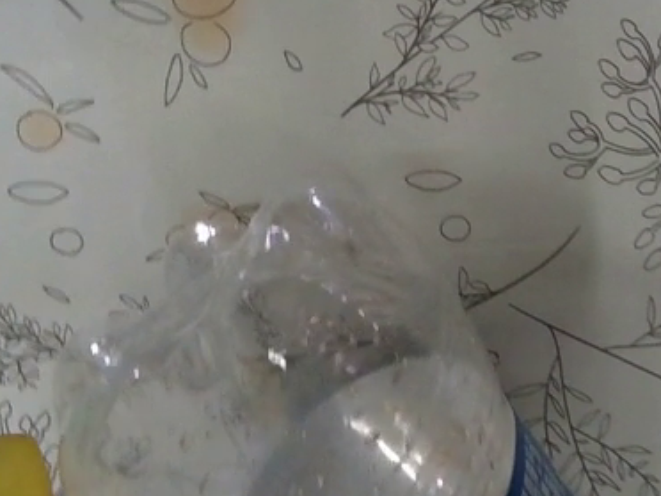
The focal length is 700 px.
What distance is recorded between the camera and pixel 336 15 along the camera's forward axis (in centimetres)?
13.4

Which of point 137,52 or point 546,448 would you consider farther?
point 546,448

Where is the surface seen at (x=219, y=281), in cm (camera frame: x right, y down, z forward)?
(-2.3, 0.7, 14.5)

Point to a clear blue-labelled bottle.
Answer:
(290,434)

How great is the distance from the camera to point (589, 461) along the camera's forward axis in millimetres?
158

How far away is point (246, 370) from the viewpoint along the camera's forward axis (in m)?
0.145

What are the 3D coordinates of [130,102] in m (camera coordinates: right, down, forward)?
(-0.039, -0.029, 0.138)

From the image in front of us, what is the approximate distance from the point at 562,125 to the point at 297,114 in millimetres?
55

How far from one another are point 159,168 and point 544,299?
0.086 m

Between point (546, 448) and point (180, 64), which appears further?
point (546, 448)

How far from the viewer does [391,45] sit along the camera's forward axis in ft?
0.445

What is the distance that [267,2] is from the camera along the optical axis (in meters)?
0.134

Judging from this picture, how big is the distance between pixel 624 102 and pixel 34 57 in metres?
0.119

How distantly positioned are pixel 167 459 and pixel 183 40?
85 millimetres

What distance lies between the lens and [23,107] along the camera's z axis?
0.454 ft

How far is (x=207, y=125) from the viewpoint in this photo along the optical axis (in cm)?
13.9

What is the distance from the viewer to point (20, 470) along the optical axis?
0.096 meters
